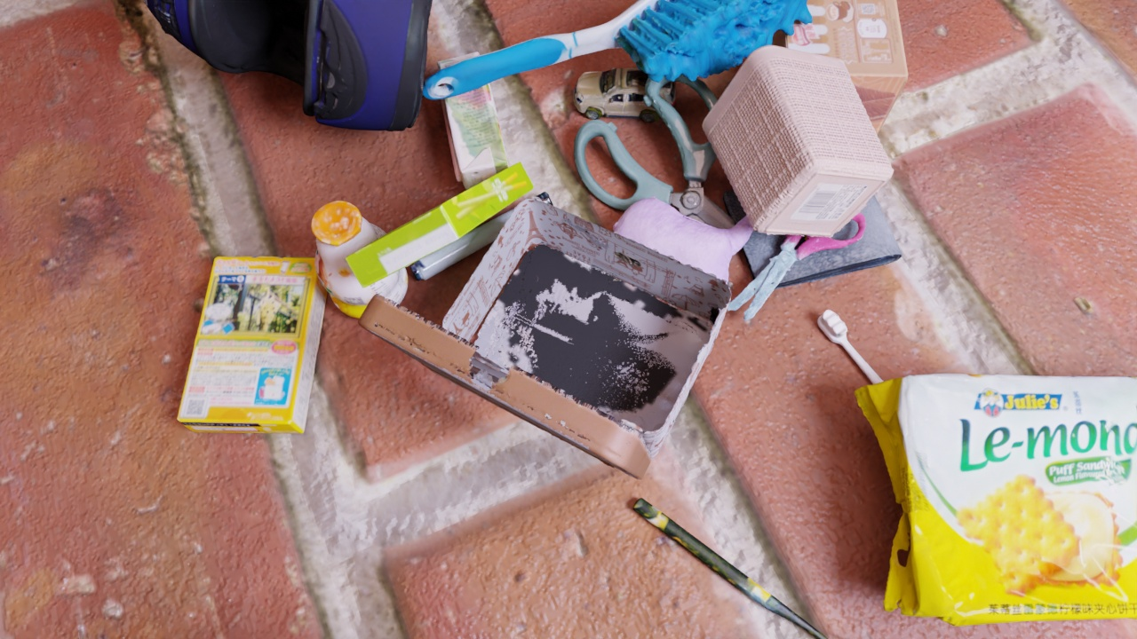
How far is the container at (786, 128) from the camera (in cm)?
60.6
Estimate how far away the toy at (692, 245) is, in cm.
64.5
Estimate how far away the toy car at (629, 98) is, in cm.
71.6
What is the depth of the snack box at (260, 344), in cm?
63.1
